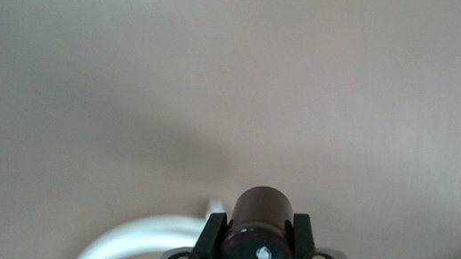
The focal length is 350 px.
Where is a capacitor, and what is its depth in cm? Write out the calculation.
Position in the image: (256, 247)
Opposite edges: (222, 242), (292, 242)
Size in pixels = 292 − 222 = 70 px
True size ≈ 2.7 cm
Depth = focal length × true size ÷ size in pixels = 350 × 2.7 ÷ 70 = 13.5 cm
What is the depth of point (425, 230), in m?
0.253
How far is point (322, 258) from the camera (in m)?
0.118
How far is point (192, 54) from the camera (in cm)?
22.9
